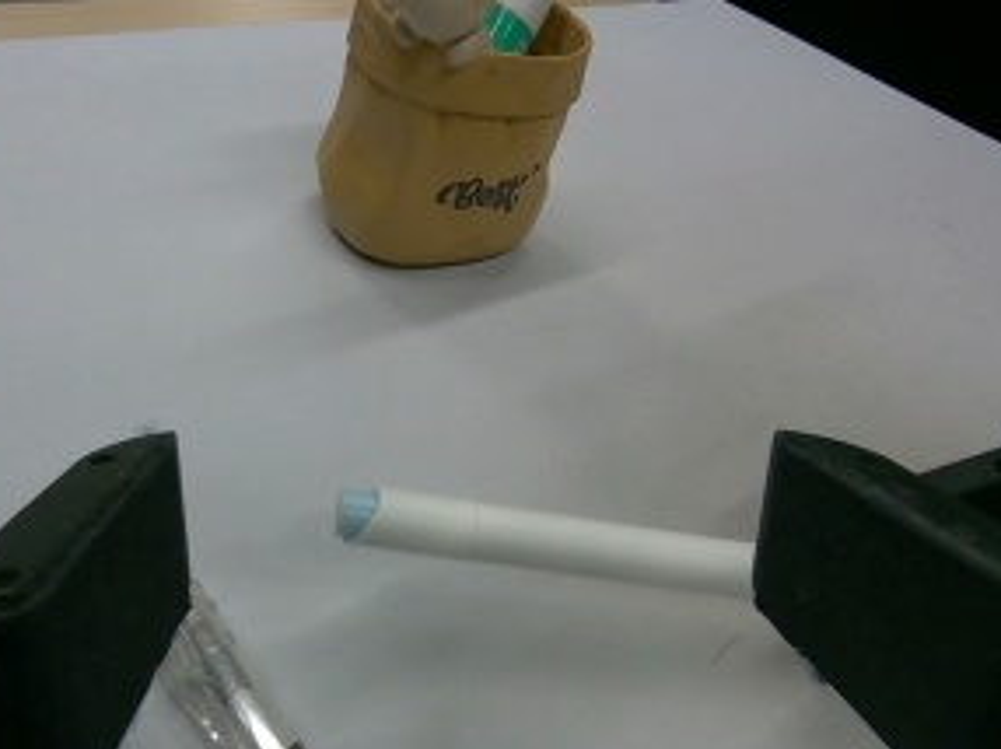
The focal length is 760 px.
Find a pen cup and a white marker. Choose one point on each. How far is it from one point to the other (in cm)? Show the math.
Pen cup: at (442, 134), depth ≈ 23.4 cm
White marker: at (400, 519), depth ≈ 16.1 cm
Offset in the image plane ≈ 11.0 cm
Depth offset = 23.4 - 16.1 = 7.3 cm
Total distance = √(offset in the image plane² + depth offset²) = √(11.0² + 7.3²) = 13.2 cm
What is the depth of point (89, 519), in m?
0.076
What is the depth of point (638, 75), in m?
0.455
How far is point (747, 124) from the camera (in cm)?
43.2
